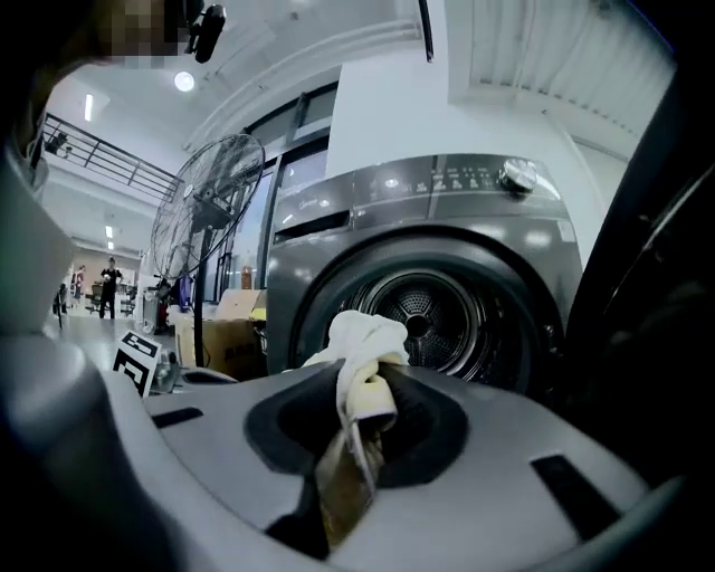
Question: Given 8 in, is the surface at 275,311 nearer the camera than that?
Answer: Nope

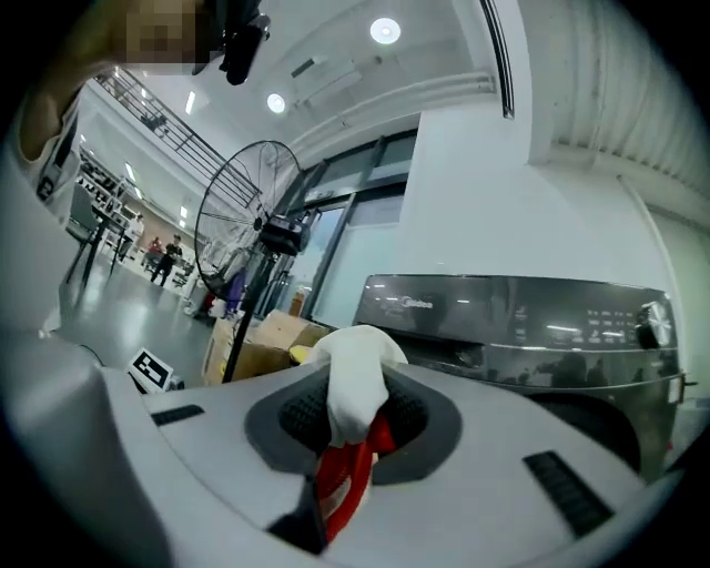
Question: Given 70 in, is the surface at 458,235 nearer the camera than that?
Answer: Yep

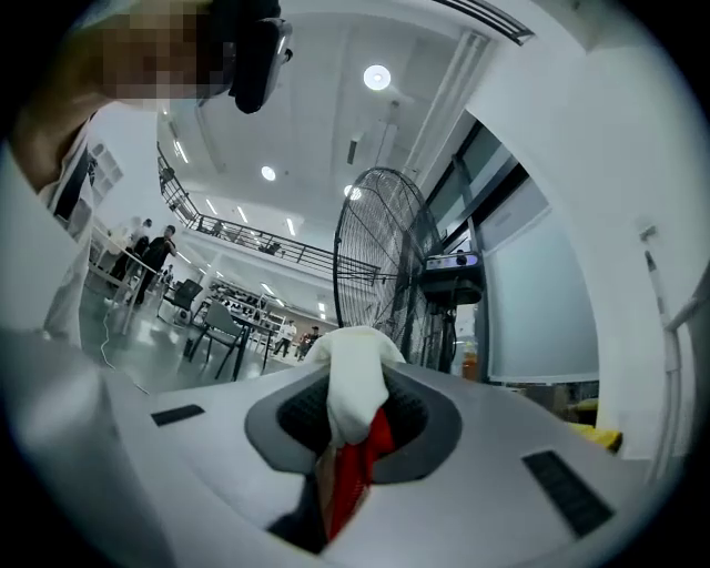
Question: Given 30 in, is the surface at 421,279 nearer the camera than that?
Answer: Yep

